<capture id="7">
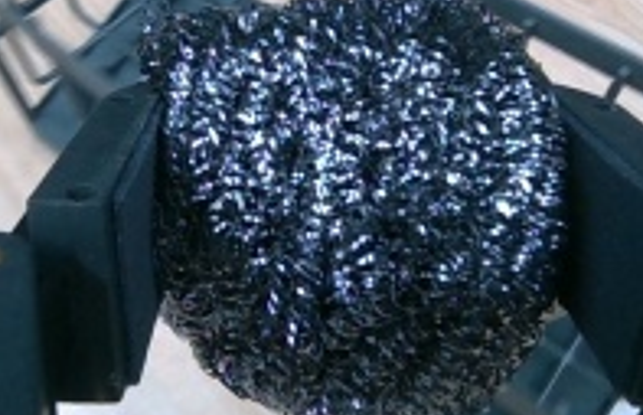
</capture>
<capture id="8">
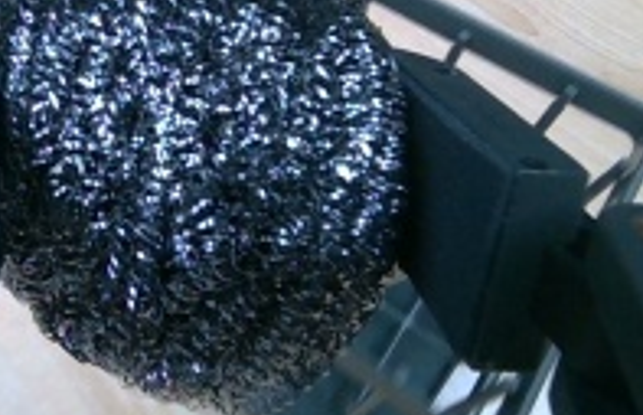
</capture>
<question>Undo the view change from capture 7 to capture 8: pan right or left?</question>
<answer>left</answer>
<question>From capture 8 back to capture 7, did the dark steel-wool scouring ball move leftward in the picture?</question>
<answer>no</answer>
